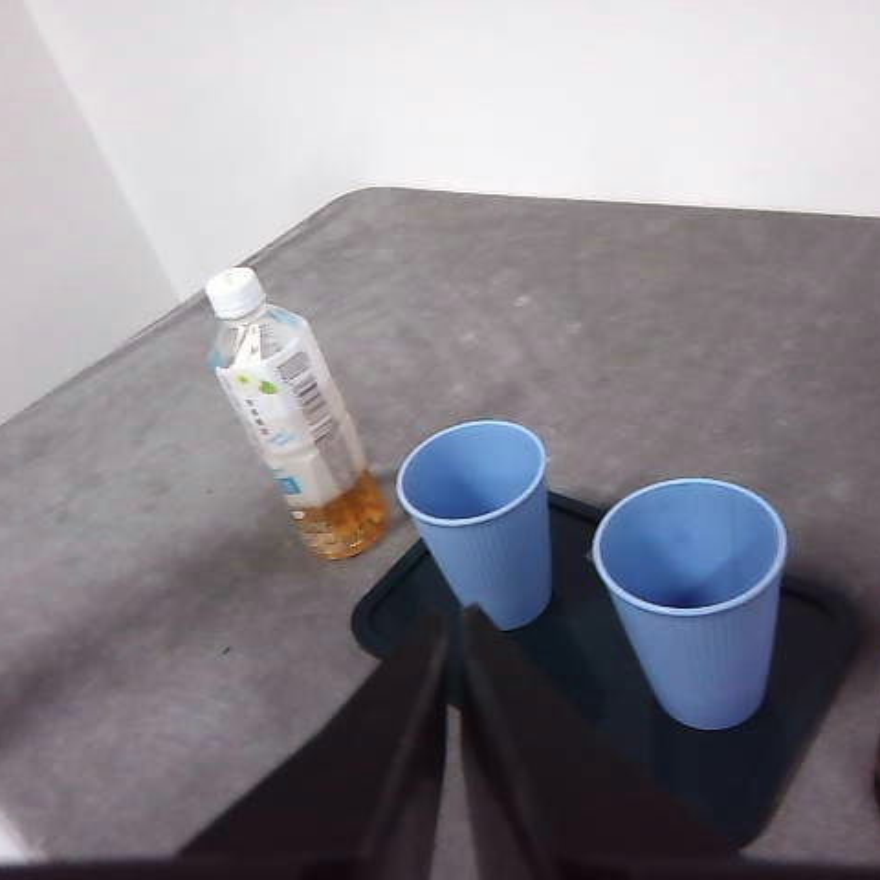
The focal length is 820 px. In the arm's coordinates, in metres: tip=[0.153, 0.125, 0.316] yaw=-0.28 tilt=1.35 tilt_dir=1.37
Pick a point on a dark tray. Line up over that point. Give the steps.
Dark tray: at (730, 774)
Spot straight below the gripper: below the image
Error right in the image ≈ 0.054 m
Error up in the image ≈ 0.149 m
Image right, in the arm's axes = (cos(yaw), sin(yaw)) = (cos(-0.28), sin(-0.28)) = (0.961, -0.276)
Image up, in the arm's axes = (-sin(yaw), cos(yaw)) = (0.276, 0.961)
Move = error right × image right + error up × image up = 0.054 × (0.961, -0.276) + 0.149 × (0.276, 0.961) = (0.093, 0.128) m
New position = tip + move = (0.153, 0.125) + (0.093, 0.128) = (0.246, 0.253) m
Distance to move = √(0.093² + 0.128²) = 0.158 m
Lined up before the move (within 0.02 m)? 0.158 ≥ 0.02, so no
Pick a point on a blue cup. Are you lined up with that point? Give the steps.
Blue cup: at (688, 550)
Spot straight below the gripper: below the image
Error right in the image ≈ 0.062 m
Error up in the image ≈ 0.231 m
Image right, in the arm's axes = (cos(yaw), sin(yaw)) = (cos(-0.28), sin(-0.28)) = (0.961, -0.276)
Image up, in the arm's axes = (-sin(yaw), cos(yaw)) = (0.276, 0.961)
Move = error right × image right + error up × image up = 0.062 × (0.961, -0.276) + 0.231 × (0.276, 0.961) = (0.123, 0.205) m
New position = tip + move = (0.153, 0.125) + (0.123, 0.205) = (0.276, 0.330) m
Distance to move = √(0.123² + 0.205²) = 0.239 m
Lined up (within 0.02 m)? 0.239 ≥ 0.02, so no
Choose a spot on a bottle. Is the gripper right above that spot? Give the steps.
Bottle: at (270, 365)
Spot straight below the gripper: below the image
Error right in the image ≈ -0.139 m
Error up in the image ≈ 0.325 m
Image right, in the arm's axes = (cos(yaw), sin(yaw)) = (cos(-0.28), sin(-0.28)) = (0.961, -0.276)
Image up, in the arm's axes = (-sin(yaw), cos(yaw)) = (0.276, 0.961)
Move = error right × image right + error up × image up = -0.139 × (0.961, -0.276) + 0.325 × (0.276, 0.961) = (-0.044, 0.351) m
New position = tip + move = (0.153, 0.125) + (-0.044, 0.351) = (0.109, 0.476) m
Distance to move = √((-0.044)² + 0.351²) = 0.354 m
Lined up (within 0.02 m)? 0.354 ≥ 0.02, so no
